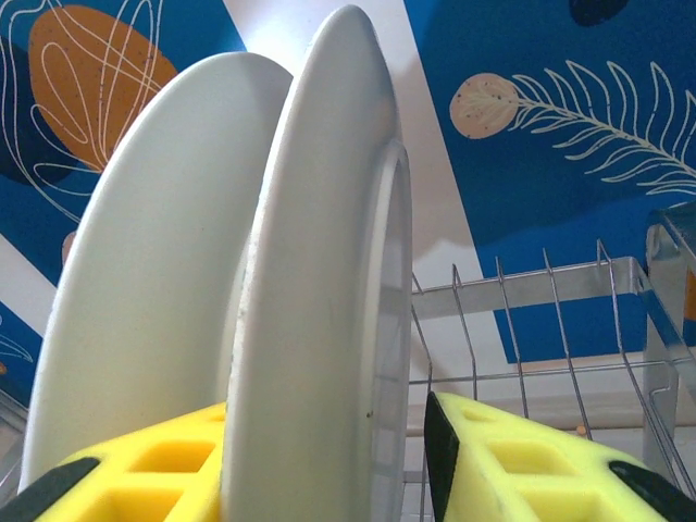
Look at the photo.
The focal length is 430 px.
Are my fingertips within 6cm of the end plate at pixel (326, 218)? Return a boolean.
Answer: True
